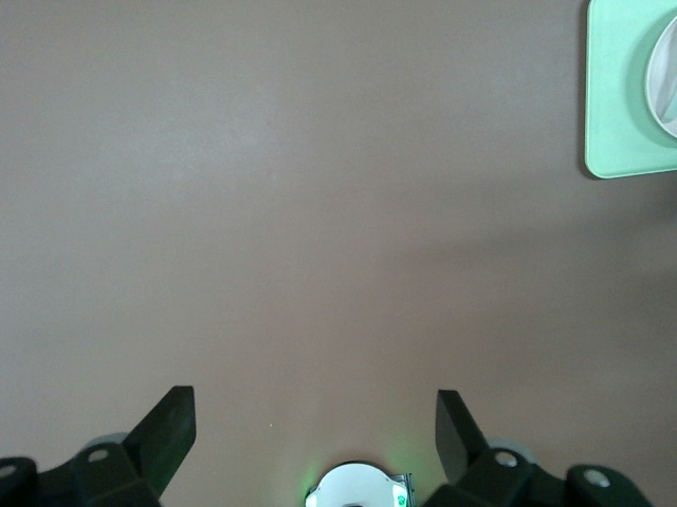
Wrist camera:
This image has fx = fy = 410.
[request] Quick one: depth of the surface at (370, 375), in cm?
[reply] about 70.3 centimeters
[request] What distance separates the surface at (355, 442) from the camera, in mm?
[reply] about 735 millimeters
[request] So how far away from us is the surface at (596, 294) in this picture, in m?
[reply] about 0.664 meters
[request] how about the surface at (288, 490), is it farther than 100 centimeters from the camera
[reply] no
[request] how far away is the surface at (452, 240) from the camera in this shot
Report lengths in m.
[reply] about 0.647 meters
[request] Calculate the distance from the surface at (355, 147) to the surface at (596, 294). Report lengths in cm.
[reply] about 45.6 centimeters
